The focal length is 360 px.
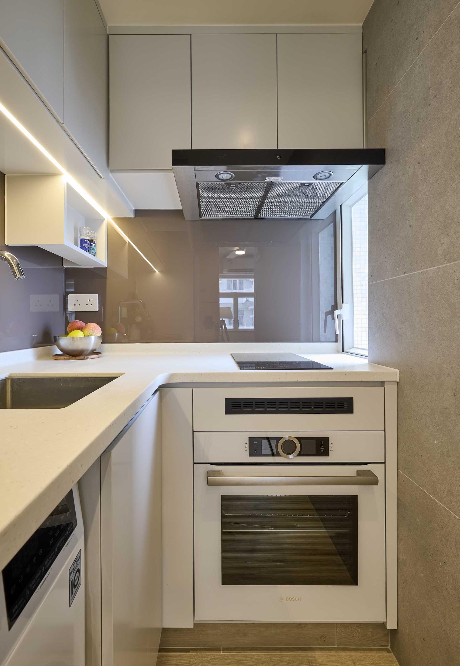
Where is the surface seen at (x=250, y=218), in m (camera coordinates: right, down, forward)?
(0.11, -0.62, 1.97)

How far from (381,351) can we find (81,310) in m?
1.50

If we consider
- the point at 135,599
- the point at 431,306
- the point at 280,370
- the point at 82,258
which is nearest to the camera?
the point at 135,599

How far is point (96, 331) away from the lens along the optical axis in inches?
69.9

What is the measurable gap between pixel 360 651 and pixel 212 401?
105 centimetres

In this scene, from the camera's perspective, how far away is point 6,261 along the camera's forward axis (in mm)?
1213

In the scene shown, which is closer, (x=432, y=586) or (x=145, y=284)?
(x=432, y=586)

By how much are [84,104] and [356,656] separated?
2.14 meters

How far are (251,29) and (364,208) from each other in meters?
0.90

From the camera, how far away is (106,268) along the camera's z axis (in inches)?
77.5

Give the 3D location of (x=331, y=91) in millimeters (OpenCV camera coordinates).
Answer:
(422, -998, 1512)

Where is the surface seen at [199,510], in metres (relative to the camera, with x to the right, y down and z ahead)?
(-0.11, 0.62, 1.27)

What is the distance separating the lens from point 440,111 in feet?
3.31

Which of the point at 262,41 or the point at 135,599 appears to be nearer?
the point at 135,599

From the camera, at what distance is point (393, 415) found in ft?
4.24

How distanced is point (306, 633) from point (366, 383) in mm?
922

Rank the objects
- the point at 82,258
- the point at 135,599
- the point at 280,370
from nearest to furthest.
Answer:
the point at 135,599 → the point at 280,370 → the point at 82,258

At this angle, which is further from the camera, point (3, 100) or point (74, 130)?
point (74, 130)

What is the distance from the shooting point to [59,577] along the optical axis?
1.62 ft

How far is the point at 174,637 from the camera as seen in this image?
1.31 metres

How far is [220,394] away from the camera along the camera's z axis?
1.28 meters

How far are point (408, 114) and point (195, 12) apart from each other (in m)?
0.97

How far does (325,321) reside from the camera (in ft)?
6.56
